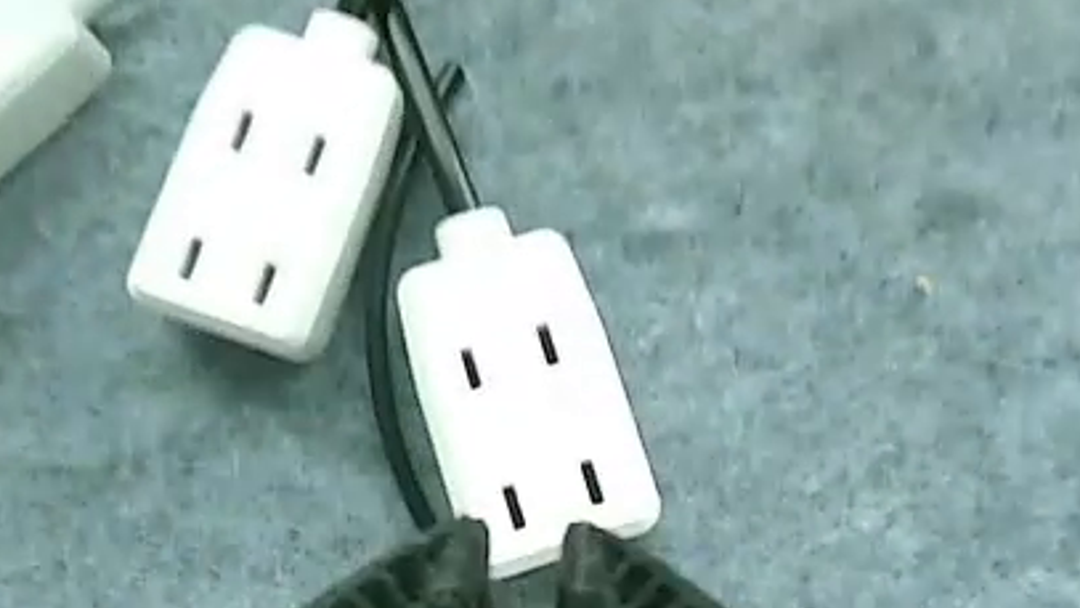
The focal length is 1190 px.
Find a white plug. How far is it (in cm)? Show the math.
Location: (277, 179)
Opposite edges: (218, 336), (335, 14)
Size in the image = sqrt((335 - 218)**2 + (336 - 14)**2) = 343 px
Actual size ~ 5.6 cm
Depth = focal length * actual size / size in the image = 1190 * 5.6 / 343 = 19.4 cm
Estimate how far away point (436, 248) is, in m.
0.202
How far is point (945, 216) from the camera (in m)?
0.198
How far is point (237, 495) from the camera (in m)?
0.197
